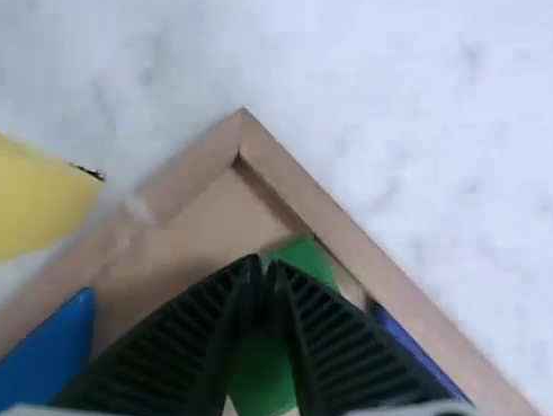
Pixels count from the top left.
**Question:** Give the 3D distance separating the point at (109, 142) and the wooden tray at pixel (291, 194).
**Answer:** My estimate is 2.2 inches.

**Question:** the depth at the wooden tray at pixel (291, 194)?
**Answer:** Close to 5.7 inches.

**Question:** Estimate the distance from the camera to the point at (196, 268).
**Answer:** The depth is 5.6 inches.

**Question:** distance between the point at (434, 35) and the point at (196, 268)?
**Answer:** Just about 4.0 inches.

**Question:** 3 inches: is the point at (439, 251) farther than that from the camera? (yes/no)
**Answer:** Yes

